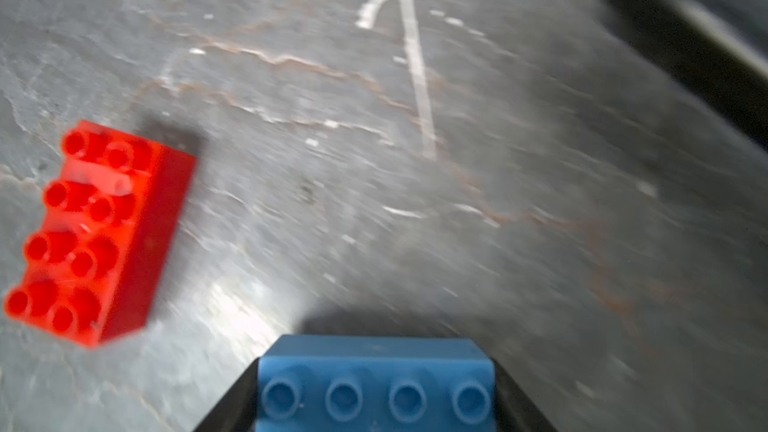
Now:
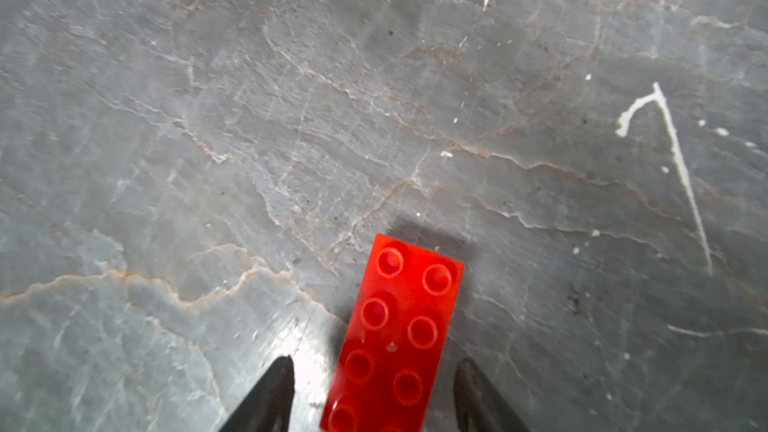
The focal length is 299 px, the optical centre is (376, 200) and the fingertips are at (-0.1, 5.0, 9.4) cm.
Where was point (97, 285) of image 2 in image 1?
out of view
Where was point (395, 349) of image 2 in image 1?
[74, 228]
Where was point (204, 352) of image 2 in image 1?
out of view
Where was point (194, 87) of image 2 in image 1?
out of view
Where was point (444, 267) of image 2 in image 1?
[127, 144]
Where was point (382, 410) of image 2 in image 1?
[58, 288]
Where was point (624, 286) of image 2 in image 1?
[352, 174]
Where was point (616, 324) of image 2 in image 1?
[341, 210]
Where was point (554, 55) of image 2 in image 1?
out of view
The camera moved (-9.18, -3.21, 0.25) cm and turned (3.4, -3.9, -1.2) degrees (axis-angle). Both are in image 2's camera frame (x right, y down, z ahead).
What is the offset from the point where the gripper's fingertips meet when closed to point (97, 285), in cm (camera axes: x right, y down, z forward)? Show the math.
Match in image 1: out of view, so can't triangulate
Estimated depth ≈ 13.7 cm
Right of the camera ≈ -12.8 cm
Down from the camera ≈ 3.6 cm
Offset = (right, down, depth) − fingertips = (-12.8, 3.6, 13.7) − (-0.1, 5.0, 9.4) = (-12.7, -1.4, 4.3) cm
Is that point where the fingertips would close? no
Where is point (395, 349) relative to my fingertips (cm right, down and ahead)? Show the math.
Match in image 1: (74, 228)
Lens distortion: small
Without the rotation = (74, 228) rotated by (-3.4, 3.9, 1.2) degrees = (110, 238)
Shift in x = 110 − 395 = -285 px
Pixels from centre = 110 − 376 = -266 px
Depth = (focal length × move right − pixels from centre × move ahead) / shift = (299 × (-9.18) − (-266) × 0.25) / (-285) = (-2744.82 − (-66.5)) / (-285) = -2678.32 / (-285) = 9.4 cm
Right of the camera ≈ 0.6 cm
Down from the camera ≈ 4.4 cm
Offset = (right, down, depth) − fingertips = (0.6, 4.4, 9.4) − (-0.1, 5.0, 9.4) = (0.7, -0.6, 0.0) cm
Is that point where the fingertips would close? yes
